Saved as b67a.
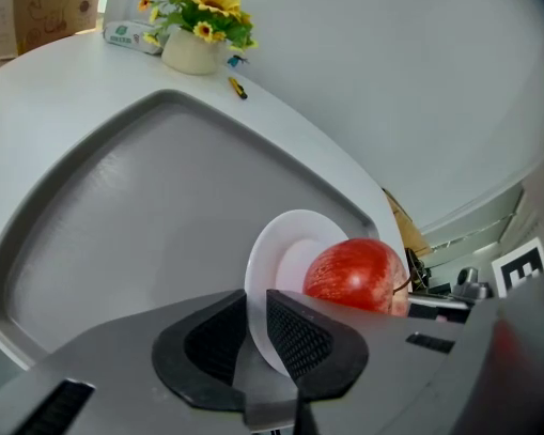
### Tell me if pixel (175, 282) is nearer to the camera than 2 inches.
no

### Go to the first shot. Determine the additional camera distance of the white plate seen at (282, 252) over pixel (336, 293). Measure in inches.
1.1

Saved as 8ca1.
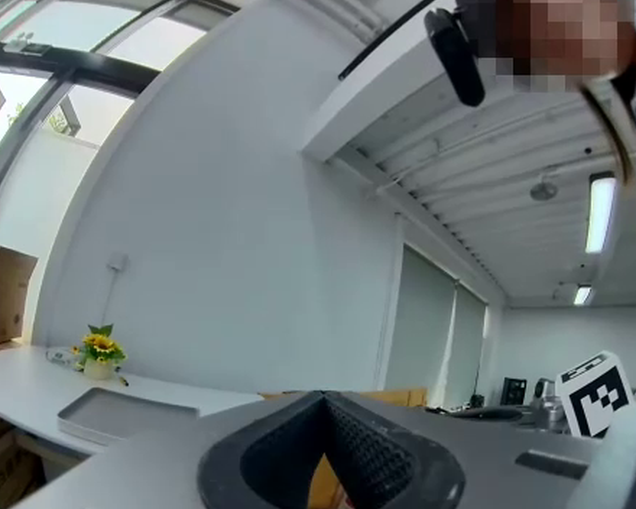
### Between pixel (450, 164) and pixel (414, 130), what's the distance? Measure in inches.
17.7

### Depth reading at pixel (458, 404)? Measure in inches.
112.2

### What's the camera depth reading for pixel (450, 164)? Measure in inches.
66.1

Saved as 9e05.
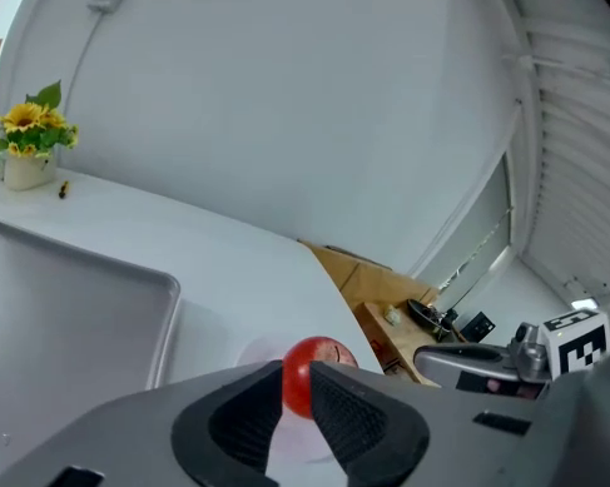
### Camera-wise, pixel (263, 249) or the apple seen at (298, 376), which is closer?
apple seen at (298, 376)

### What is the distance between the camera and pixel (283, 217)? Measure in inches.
27.6

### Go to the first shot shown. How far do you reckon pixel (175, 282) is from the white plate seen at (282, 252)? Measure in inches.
3.5

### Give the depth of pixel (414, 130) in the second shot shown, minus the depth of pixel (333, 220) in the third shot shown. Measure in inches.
28.9

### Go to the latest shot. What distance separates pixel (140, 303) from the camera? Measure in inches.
6.0

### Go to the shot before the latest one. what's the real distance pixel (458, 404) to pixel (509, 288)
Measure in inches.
98.7

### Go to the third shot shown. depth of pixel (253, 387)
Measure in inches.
2.7

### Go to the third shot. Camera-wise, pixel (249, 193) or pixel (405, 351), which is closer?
pixel (249, 193)

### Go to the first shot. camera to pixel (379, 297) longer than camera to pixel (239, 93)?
no

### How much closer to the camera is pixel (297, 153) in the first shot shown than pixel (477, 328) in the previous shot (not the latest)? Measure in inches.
127.0

